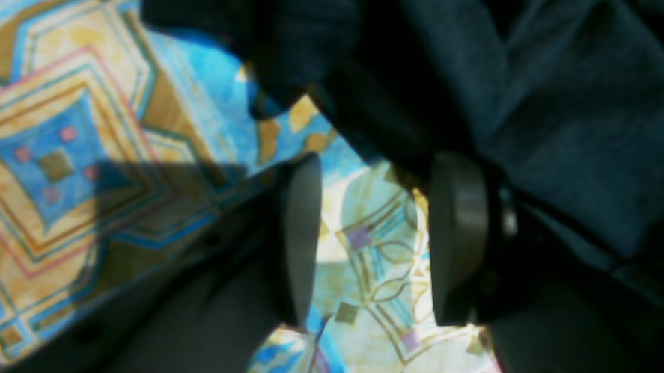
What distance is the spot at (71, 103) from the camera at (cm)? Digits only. 13.1
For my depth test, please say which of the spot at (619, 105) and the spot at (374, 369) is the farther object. spot at (374, 369)
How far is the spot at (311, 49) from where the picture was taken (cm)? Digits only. 10.7
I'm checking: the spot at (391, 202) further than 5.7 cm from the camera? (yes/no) yes
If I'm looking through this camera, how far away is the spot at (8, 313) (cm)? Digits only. 13.4
